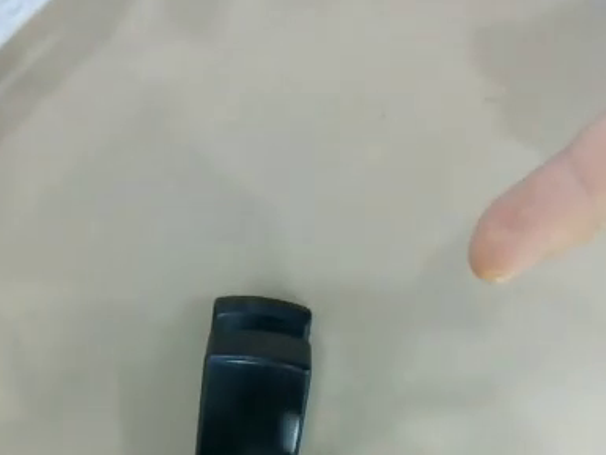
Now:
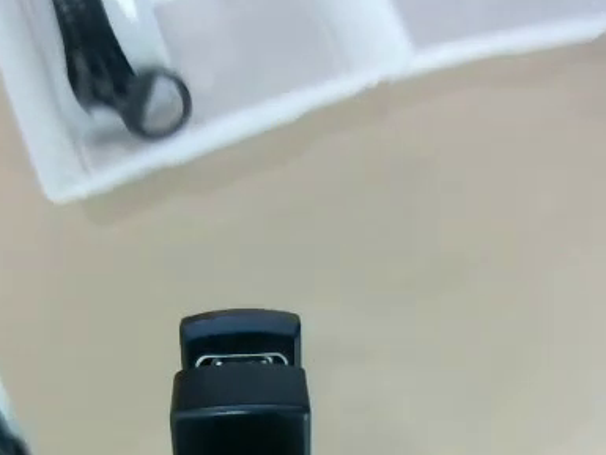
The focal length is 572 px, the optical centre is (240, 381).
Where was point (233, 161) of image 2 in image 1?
[1, 96]
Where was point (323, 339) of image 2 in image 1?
hidden
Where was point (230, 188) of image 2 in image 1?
[9, 140]
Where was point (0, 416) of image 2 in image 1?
out of view
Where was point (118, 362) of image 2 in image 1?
out of view
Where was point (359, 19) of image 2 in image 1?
out of view
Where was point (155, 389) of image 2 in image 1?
out of view
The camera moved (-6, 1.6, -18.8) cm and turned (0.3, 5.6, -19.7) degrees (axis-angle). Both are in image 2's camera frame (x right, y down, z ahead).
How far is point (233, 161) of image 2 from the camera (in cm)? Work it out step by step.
In image 1: (1, 96)
Lens distortion: too large to triangulate
Depth by eye: about 35.9 cm
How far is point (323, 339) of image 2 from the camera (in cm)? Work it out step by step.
In image 1: hidden, so can't triangulate
Depth by eye: about 38.5 cm
